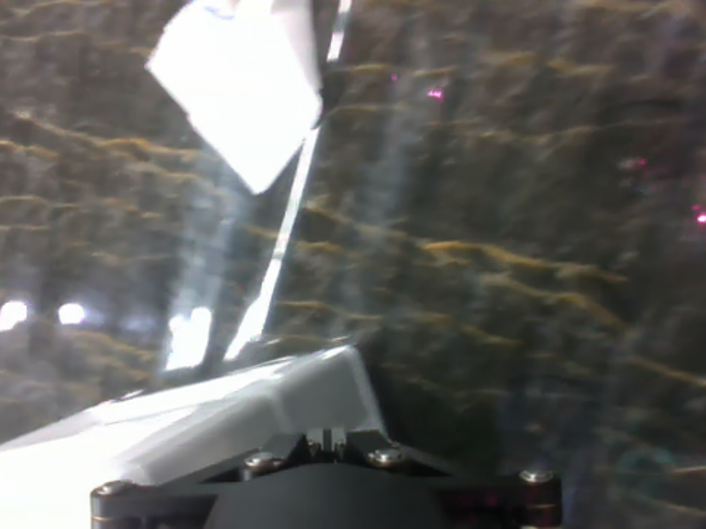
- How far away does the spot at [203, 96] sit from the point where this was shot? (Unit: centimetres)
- About 42.4 centimetres.
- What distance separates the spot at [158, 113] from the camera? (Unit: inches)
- 17.6 inches.
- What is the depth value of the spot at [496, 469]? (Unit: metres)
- Its depth is about 0.378 metres.
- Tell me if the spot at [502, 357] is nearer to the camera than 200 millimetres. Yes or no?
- no
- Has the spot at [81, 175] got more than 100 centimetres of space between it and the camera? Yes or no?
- no
